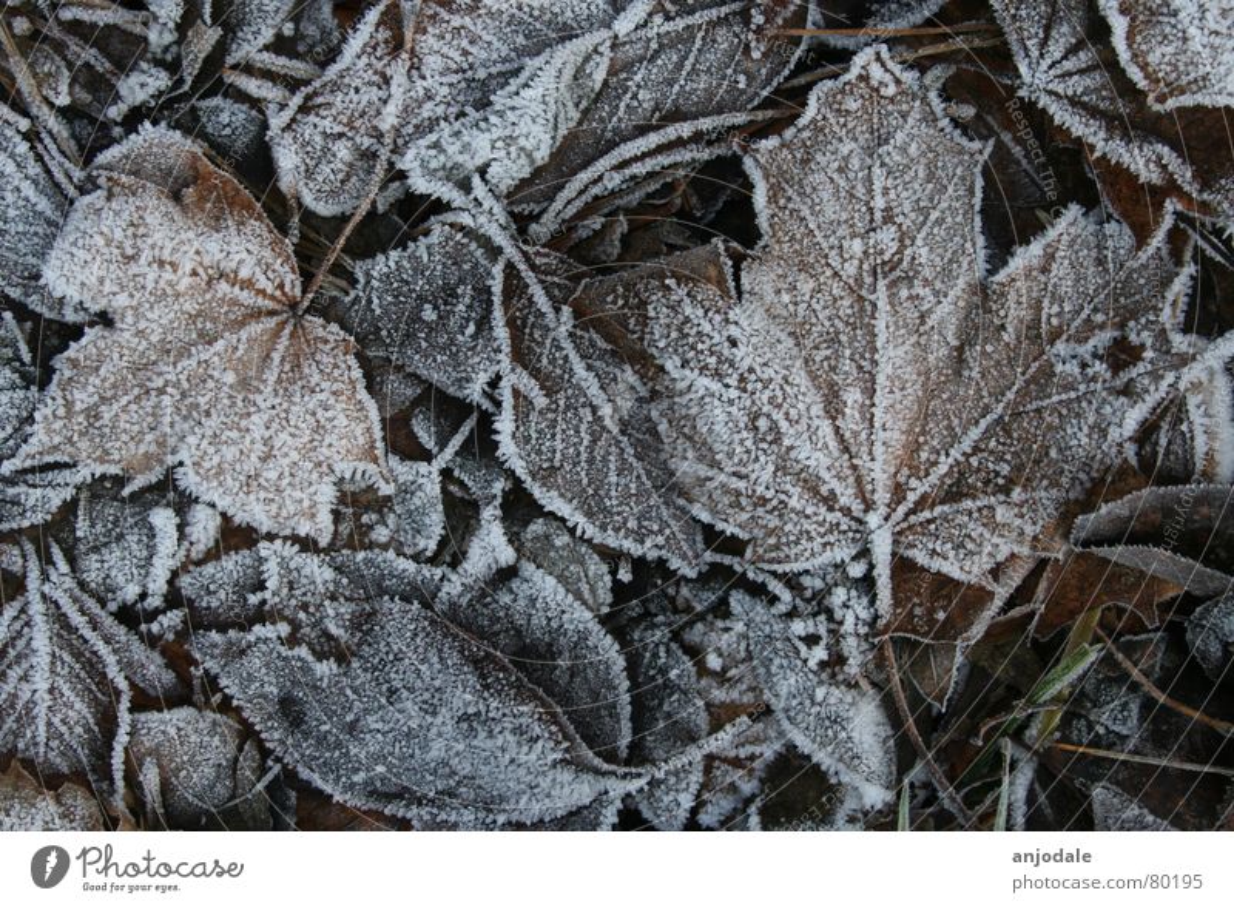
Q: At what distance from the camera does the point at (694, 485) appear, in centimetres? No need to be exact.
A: 29cm
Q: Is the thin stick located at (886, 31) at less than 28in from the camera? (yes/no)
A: yes
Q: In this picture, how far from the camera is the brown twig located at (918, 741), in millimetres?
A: 303mm
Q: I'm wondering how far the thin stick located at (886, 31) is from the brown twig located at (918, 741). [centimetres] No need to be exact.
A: 14cm
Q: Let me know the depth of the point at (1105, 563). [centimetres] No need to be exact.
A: 30cm
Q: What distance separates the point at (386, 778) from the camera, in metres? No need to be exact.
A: 0.30m
